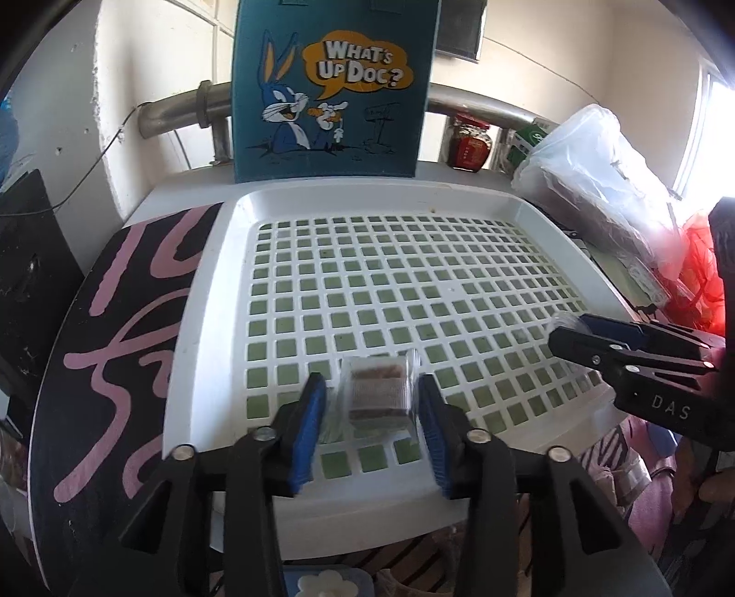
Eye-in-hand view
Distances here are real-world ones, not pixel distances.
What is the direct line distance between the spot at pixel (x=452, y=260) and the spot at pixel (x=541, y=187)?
~10.5 in

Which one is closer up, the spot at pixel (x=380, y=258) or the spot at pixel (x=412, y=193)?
the spot at pixel (x=380, y=258)

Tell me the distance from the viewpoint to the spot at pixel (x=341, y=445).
~4.4 in

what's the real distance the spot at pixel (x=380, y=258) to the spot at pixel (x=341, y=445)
~5.3 in

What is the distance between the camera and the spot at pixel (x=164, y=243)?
~8.2 in

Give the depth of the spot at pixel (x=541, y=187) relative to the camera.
~13.1 in

